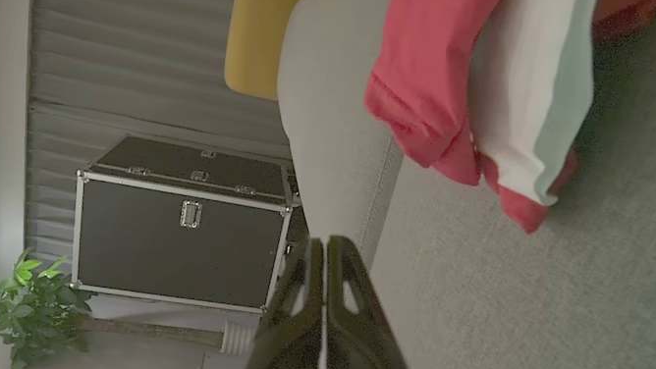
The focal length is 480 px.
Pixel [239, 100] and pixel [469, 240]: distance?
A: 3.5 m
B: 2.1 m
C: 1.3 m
A: 3.5 m
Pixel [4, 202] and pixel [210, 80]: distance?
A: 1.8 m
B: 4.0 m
A: 1.8 m
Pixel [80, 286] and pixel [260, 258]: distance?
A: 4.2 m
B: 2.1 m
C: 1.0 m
C: 1.0 m
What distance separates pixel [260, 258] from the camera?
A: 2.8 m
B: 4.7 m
A: 2.8 m
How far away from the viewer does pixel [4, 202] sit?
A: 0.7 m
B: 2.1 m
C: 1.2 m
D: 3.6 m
D: 3.6 m
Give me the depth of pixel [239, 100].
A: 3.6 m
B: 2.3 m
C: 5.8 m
A: 3.6 m
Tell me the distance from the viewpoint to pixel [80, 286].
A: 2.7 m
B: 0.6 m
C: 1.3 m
A: 2.7 m
